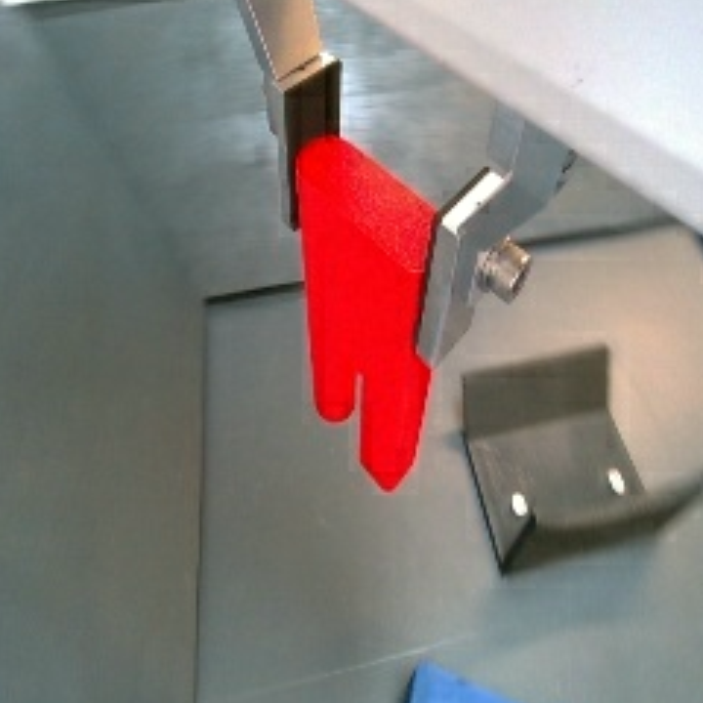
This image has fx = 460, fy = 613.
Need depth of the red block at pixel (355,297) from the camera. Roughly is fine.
0.15 m.
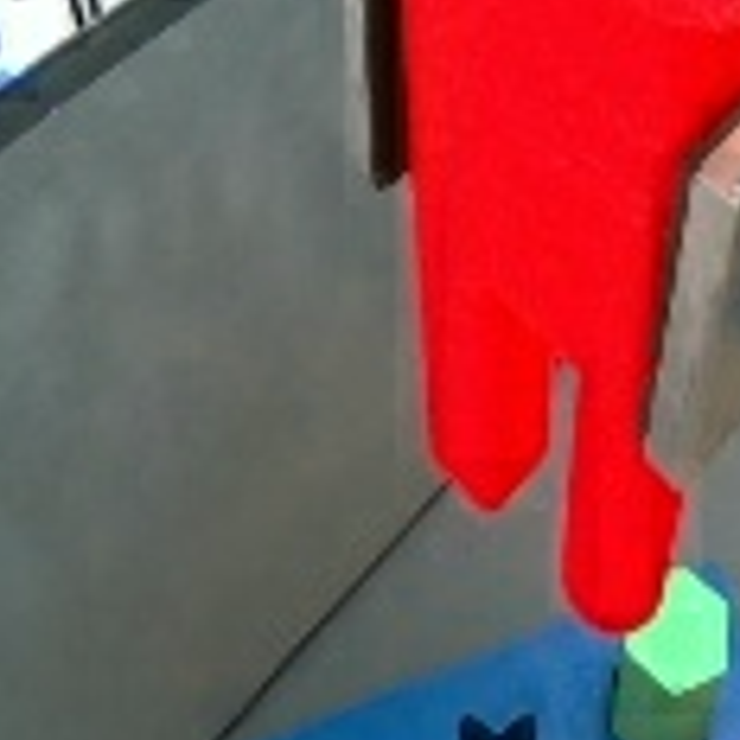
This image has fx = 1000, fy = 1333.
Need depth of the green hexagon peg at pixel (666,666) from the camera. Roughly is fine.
0.34 m.
